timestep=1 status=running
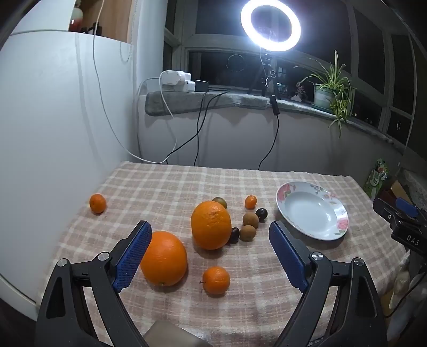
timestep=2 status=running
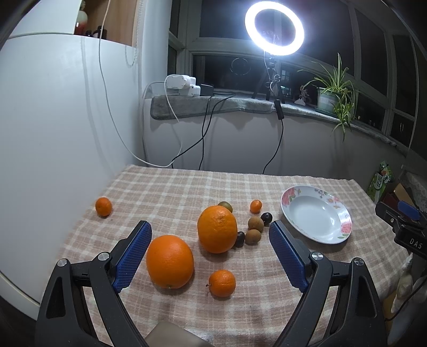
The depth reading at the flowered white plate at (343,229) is nine inches.
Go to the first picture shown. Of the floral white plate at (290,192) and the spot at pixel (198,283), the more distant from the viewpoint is the floral white plate at (290,192).
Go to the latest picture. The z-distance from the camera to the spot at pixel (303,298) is two inches.
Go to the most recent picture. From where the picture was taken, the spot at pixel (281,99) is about twenty-one inches away.
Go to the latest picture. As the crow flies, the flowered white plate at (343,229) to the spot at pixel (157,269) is thirteen inches.
